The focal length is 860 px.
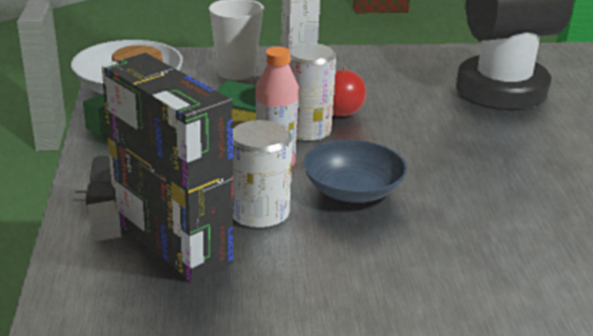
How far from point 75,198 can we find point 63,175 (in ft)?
0.261

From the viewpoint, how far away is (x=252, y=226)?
1023 mm

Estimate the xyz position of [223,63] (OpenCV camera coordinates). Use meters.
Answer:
(-0.117, -0.166, 1.380)

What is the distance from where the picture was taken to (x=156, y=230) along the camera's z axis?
95.4 cm

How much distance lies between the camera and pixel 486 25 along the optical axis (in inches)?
50.64

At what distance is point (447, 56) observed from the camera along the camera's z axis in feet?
4.912

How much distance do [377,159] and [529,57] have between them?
1.093 ft

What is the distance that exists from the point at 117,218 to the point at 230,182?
163 mm

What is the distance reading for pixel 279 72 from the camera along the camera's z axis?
1.091 m

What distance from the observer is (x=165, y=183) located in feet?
2.964

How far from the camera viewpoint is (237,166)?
0.992m

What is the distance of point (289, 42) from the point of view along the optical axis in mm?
1260

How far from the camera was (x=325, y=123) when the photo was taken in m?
1.213

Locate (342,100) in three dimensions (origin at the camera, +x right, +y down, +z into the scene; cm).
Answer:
(6.4, -9.6, 125.3)

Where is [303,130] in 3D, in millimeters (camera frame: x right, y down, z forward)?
(9, -51, 1208)
